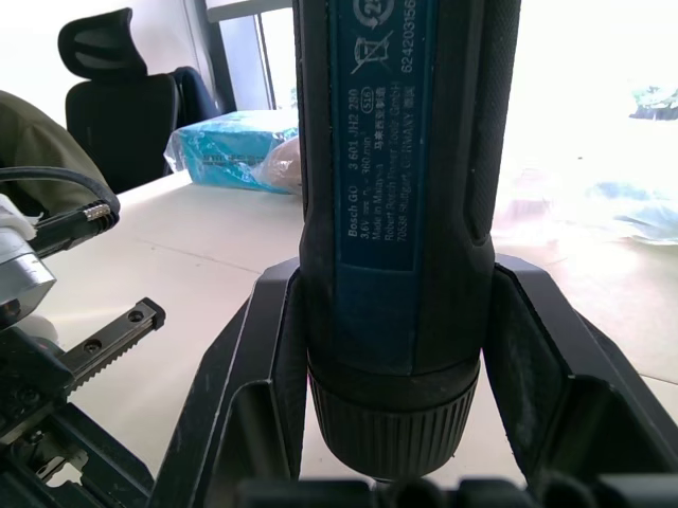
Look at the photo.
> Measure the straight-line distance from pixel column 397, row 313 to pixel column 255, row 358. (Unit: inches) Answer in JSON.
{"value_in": 1.0}
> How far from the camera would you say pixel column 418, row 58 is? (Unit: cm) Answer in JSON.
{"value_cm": 5.8}
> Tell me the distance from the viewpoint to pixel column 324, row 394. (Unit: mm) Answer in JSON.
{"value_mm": 84}
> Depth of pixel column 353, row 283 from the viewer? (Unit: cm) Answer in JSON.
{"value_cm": 7.1}
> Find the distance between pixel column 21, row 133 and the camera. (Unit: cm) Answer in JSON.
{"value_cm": 77.6}
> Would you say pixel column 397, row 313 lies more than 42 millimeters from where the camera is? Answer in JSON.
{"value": true}
